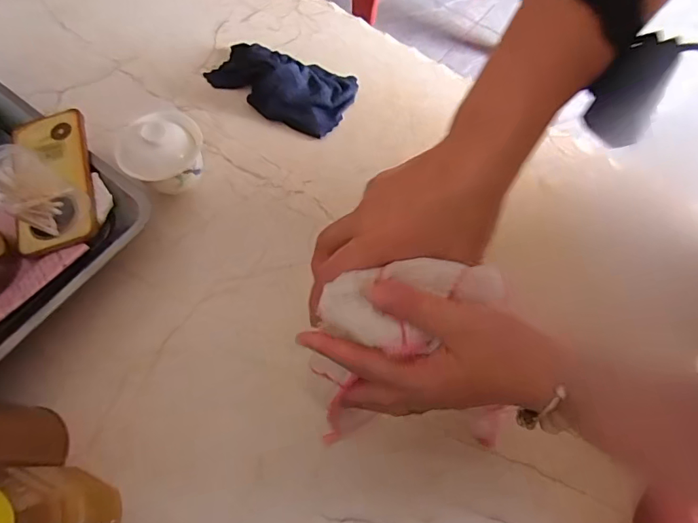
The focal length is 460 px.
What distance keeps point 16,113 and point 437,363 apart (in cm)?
57.8

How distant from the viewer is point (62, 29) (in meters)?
0.67

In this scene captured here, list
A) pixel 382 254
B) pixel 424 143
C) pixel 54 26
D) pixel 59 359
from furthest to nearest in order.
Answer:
pixel 54 26
pixel 424 143
pixel 59 359
pixel 382 254

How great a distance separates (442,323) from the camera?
9.78 inches

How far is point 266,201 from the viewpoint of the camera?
54.5 cm

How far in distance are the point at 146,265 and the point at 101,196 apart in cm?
8.3

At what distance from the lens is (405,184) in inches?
10.32

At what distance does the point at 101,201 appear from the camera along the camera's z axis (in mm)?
470

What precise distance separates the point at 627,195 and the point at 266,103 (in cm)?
45.4

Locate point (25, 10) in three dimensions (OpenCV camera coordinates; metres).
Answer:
(-0.482, -0.375, 0.685)

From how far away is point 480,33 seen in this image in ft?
4.49

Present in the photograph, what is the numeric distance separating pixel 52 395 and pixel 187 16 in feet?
1.83

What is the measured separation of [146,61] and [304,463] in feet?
1.89

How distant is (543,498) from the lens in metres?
0.41

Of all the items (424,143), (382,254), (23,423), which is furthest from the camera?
(424,143)

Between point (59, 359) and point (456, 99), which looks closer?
point (59, 359)

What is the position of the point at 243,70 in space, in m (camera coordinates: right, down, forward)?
(-0.139, -0.252, 0.604)

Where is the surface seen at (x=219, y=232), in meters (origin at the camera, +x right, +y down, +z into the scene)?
(-0.147, -0.034, 0.521)

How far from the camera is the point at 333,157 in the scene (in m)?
0.57

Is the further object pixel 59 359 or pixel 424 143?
pixel 424 143

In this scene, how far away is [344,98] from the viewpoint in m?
0.60

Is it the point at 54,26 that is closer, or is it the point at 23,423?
the point at 23,423

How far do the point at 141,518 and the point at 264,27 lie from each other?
632 millimetres
